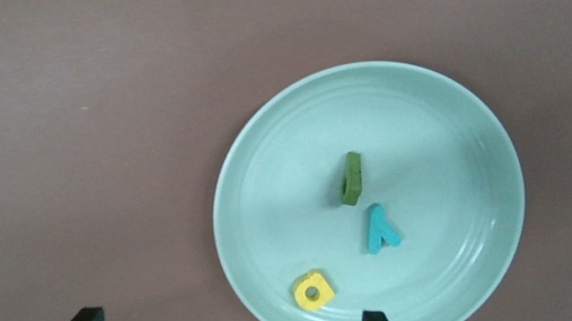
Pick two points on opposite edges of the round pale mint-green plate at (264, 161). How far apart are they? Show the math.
Real size ~ 19.9 cm
Edges: (213, 232), (524, 184)
Apparent size = sqrt((524 - 213)**2 + (232 - 184)**2) = 315 px
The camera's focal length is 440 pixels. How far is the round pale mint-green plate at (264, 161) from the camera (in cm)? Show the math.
Distance = focal length * real size / apparent size = 440 * 19.9 / 315 = 27.8 cm
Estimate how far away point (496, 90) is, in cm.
28.5
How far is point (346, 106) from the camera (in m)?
0.280
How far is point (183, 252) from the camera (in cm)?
31.0
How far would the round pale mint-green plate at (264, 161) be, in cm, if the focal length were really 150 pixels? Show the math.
Distance = focal length * real size / apparent size = 150 * 19.9 / 315 = 9.5 cm
